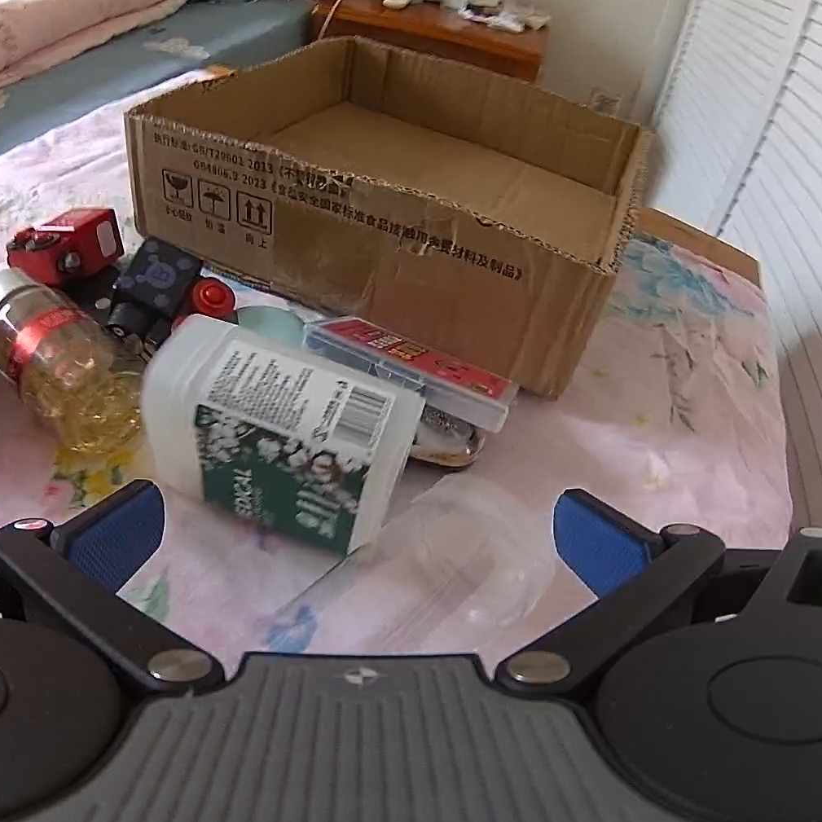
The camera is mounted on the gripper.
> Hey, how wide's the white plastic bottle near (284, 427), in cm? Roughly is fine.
8 cm
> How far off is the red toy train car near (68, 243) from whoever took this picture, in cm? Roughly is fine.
28 cm
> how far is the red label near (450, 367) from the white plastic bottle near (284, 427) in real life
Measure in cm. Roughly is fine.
10 cm
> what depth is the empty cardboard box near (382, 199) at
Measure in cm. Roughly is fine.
25 cm
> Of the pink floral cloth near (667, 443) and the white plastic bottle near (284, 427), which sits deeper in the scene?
The pink floral cloth
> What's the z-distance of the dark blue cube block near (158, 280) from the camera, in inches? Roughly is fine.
10 in
